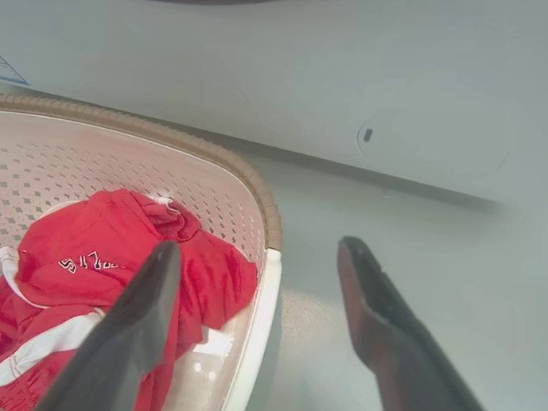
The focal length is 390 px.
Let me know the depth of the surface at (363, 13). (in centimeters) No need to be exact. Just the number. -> 16
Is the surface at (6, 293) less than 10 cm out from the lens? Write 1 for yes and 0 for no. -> 0
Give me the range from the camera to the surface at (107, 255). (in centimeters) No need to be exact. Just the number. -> 27
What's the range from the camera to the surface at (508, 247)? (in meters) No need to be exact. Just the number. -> 0.30
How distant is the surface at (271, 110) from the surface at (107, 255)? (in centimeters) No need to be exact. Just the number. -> 15
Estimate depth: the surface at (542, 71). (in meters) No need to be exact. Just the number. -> 0.17
